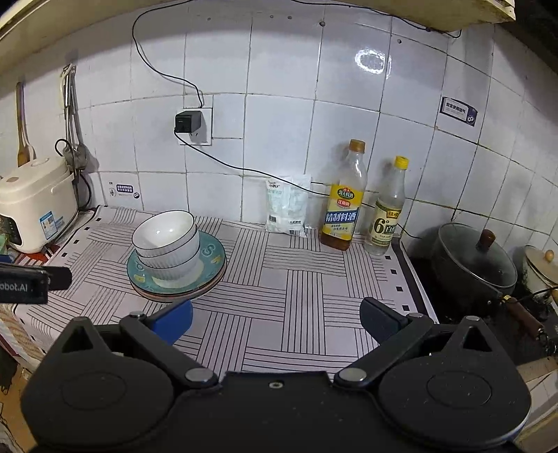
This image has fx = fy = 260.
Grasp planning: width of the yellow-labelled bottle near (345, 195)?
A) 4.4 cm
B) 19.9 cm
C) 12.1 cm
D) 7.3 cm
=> D
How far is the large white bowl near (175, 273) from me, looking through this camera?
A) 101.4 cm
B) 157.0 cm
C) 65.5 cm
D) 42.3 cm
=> D
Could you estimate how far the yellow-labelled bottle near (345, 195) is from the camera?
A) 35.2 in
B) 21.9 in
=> B
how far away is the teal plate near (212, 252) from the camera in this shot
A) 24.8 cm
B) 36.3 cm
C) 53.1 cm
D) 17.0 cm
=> C
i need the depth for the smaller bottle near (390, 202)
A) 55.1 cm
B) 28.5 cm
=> A
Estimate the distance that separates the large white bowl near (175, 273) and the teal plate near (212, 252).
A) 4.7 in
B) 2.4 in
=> A
